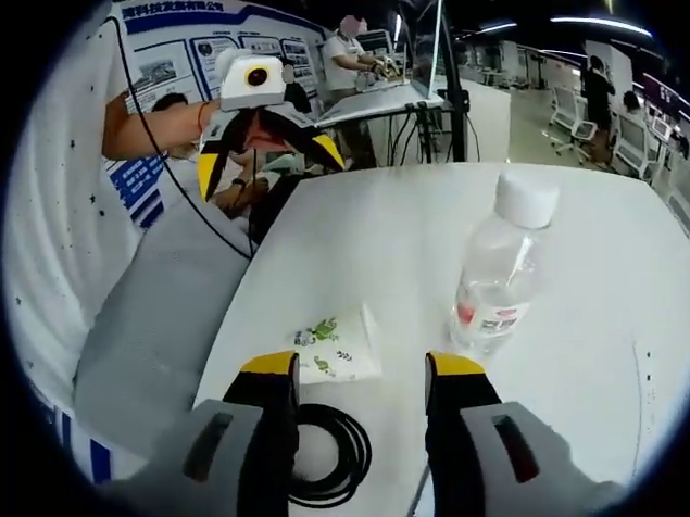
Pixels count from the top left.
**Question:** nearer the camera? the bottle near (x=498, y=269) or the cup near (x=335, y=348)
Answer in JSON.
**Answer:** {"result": "bottle"}

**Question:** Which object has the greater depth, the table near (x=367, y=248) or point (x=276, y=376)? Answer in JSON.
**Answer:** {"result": "table near (x=367, y=248)"}

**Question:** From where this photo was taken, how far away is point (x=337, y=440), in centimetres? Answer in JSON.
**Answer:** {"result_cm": 15.7}

